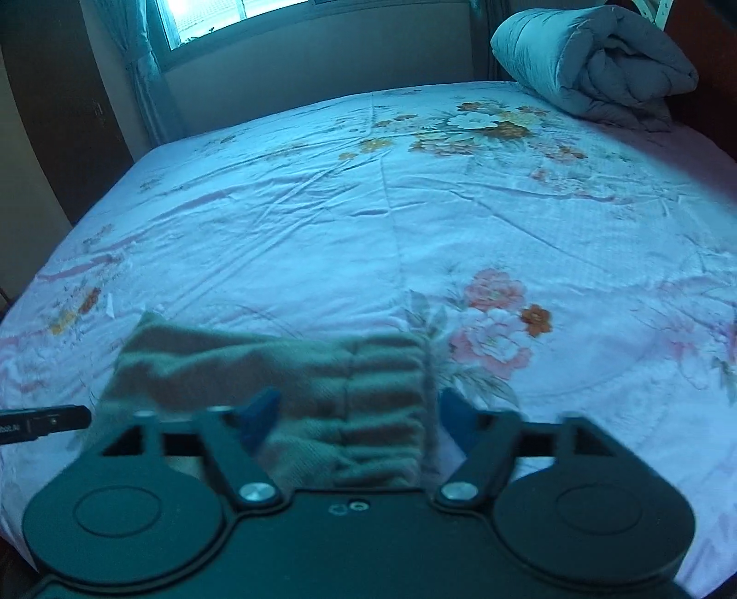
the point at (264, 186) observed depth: 22.1 inches
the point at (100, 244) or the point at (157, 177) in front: the point at (100, 244)
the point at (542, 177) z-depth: 17.2 inches
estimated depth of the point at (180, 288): 15.8 inches
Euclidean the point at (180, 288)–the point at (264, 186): 10.1 inches
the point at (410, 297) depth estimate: 12.5 inches
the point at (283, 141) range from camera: 30.0 inches
